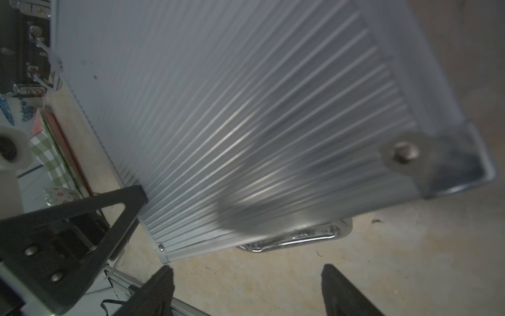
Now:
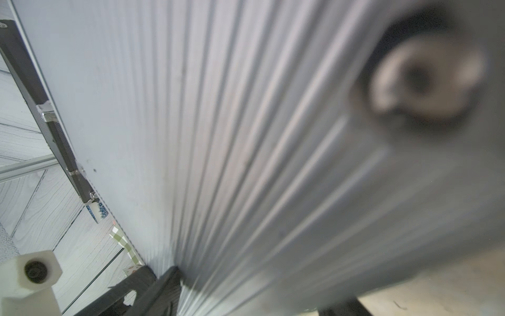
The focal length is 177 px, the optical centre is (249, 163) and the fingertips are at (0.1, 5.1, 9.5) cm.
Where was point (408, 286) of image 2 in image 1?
[328, 243]
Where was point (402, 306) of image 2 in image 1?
[320, 254]
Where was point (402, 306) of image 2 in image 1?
[320, 254]
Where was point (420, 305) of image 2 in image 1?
[331, 254]
